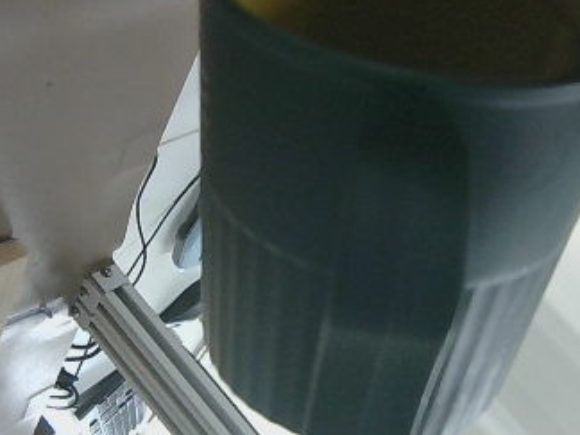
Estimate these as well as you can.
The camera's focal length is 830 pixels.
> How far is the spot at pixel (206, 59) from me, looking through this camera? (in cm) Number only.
14.7
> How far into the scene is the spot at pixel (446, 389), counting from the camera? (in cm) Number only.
16.7
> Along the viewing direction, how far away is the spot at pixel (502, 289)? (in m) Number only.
0.149
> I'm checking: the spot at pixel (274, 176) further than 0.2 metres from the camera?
No.
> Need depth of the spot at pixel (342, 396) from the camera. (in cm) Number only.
12.7
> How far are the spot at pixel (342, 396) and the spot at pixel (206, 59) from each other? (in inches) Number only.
2.5
